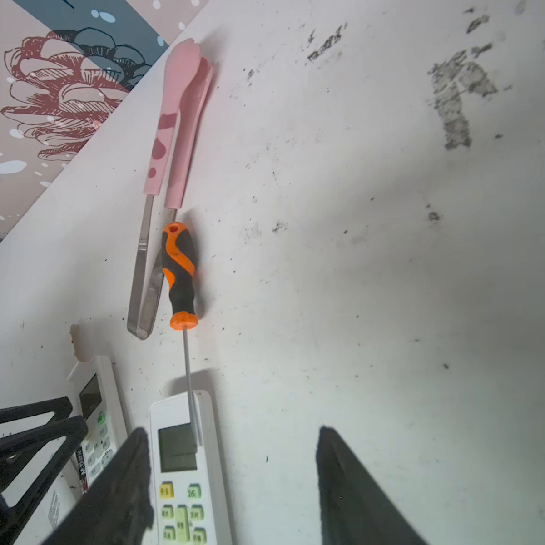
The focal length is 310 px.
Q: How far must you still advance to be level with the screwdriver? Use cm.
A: 14.5 centimetres
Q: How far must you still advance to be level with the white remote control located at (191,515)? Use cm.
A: 3.7 centimetres
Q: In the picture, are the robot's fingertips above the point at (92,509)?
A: yes
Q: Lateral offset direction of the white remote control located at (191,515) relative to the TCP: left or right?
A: left
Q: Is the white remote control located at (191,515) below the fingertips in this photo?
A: yes
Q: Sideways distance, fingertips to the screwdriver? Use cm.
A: left: 3.8 centimetres
